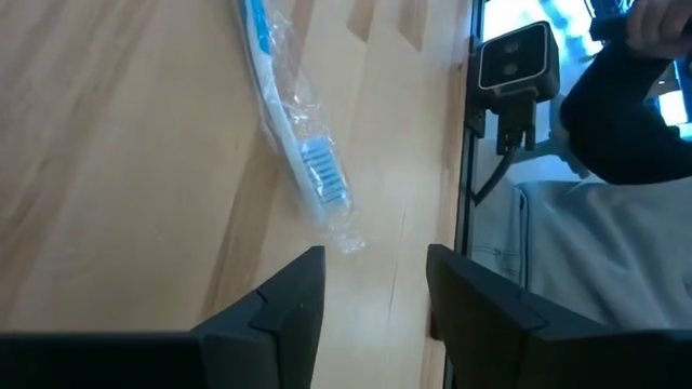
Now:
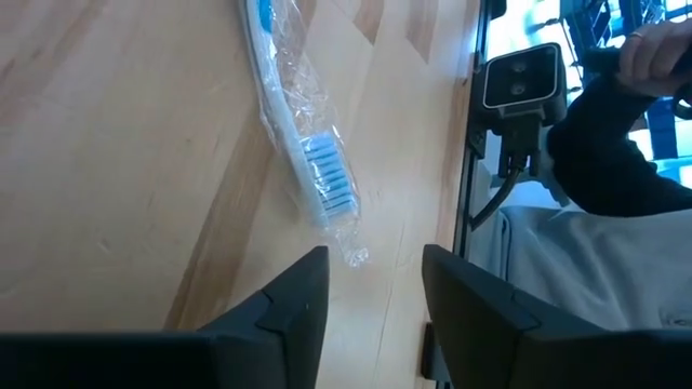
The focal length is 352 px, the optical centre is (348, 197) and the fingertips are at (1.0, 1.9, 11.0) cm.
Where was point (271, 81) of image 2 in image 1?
[270, 95]
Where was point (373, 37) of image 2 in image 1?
[366, 35]
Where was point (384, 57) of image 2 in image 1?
[377, 53]
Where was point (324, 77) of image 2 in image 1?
[320, 80]
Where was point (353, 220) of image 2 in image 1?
[346, 212]
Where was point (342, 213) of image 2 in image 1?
[335, 206]
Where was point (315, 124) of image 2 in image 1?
[310, 130]
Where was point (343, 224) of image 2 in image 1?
[337, 216]
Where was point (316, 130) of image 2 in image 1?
[311, 134]
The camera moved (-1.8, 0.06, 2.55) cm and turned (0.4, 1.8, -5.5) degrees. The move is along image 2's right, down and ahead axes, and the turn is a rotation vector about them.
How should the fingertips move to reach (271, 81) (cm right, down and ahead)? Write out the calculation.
Same point in image 1: (270, 95)
Lens distortion: small
With the camera's turn undone = (270, 95) rotated by (-0.4, -1.8, 5.5) degrees = (269, 89)
Parallax in y = 89 − 81 = 8 px, too small to triangulate
Estimated depth ≈ 10.4 cm
Right of the camera = (x − centre x) × depth ÷ focal length = (271 − 348) × 10.4 ÷ 352 = -2.3 cm
Down from the camera = (y − centre y) × depth ÷ focal length = (81 − 197) × 10.4 ÷ 352 = -3.4 cm
From the fingertips = (right, down, depth) − fingertips = (-2.3, -3.4, 10.4) − (1.0, 1.9, 11.0) = (-3.3, -5.3, -0.6) cm
Between the fingers? no
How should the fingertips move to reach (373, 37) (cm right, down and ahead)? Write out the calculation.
Same point in image 1: (366, 35)
Lens distortion: small
With the camera's turn undone = (366, 35) rotated by (-0.4, -1.8, 5.5) degrees = (370, 40)
Parallax in x = 370 − 373 = -3 px, too small to triangulate
Estimated depth ≈ 14.3 cm
Right of the camera = (x − centre x) × depth ÷ focal length = (373 − 348) × 14.3 ÷ 352 = 1.0 cm
Down from the camera = (y − centre y) × depth ÷ focal length = (37 − 197) × 14.3 ÷ 352 = -6.5 cm
From the fingertips = (right, down, depth) − fingertips = (1.0, -6.5, 14.3) − (1.0, 1.9, 11.0) = (0.0, -8.4, 3.3) cm
Between the fingers? no
